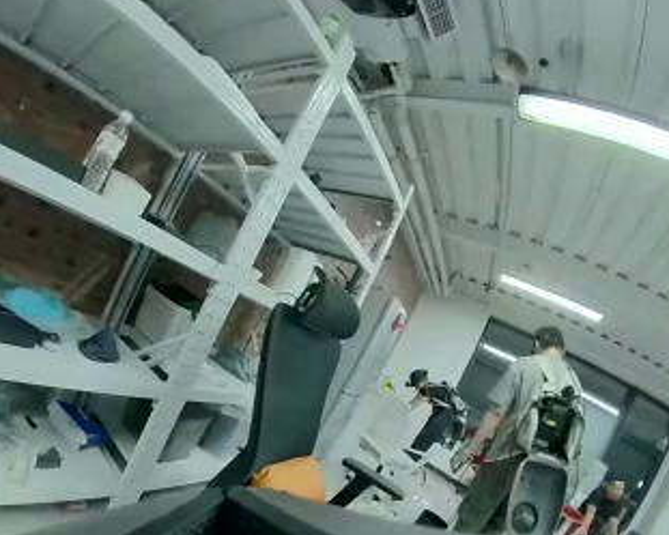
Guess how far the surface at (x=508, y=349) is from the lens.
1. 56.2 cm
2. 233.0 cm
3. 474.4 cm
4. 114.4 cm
3.
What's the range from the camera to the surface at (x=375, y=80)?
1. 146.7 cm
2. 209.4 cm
2.
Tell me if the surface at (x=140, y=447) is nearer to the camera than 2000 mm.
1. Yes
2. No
1.
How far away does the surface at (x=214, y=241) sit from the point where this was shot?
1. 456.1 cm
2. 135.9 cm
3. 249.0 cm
2.
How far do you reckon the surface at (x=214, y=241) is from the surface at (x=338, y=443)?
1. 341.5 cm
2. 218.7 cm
2.
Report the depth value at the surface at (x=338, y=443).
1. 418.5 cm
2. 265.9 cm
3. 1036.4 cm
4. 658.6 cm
2.
